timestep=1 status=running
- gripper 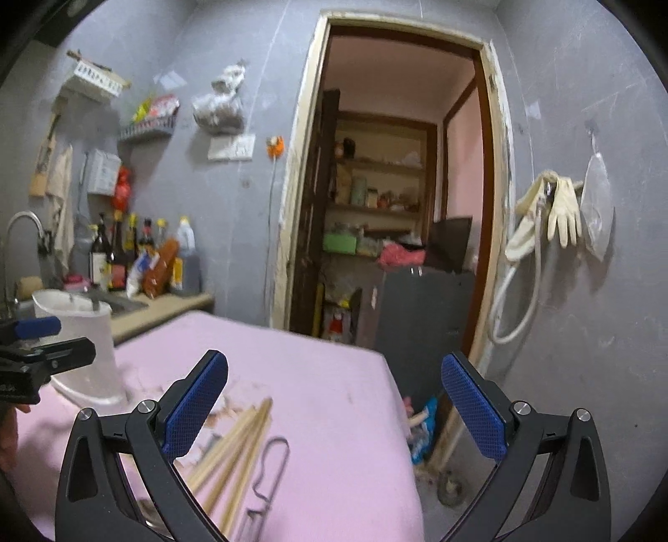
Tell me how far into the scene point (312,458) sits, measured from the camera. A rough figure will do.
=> 0.22 metres
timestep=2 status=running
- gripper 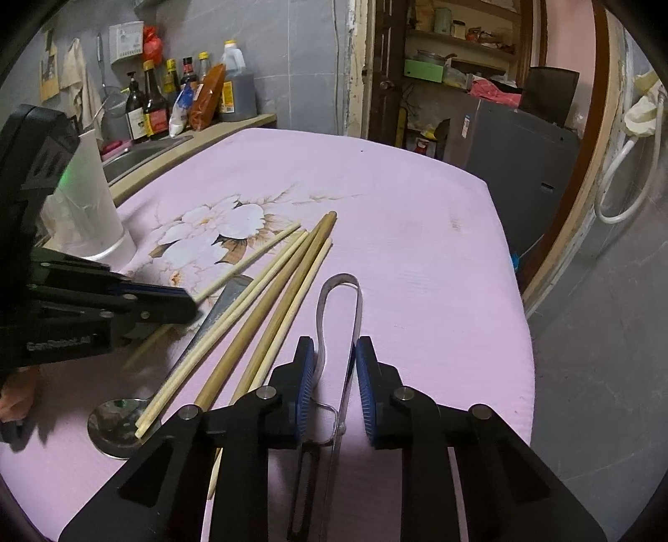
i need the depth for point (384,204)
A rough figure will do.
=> 0.25 metres
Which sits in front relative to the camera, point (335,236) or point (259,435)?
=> Point (259,435)
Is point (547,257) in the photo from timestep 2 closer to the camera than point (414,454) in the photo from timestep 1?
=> Yes
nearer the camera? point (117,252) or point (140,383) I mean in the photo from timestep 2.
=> Point (140,383)
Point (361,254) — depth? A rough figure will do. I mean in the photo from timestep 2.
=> 0.19 metres
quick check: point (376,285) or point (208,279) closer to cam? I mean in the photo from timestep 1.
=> Point (208,279)
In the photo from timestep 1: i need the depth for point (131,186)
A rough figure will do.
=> 0.79 metres
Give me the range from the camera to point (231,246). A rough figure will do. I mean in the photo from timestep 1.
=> 0.79 metres
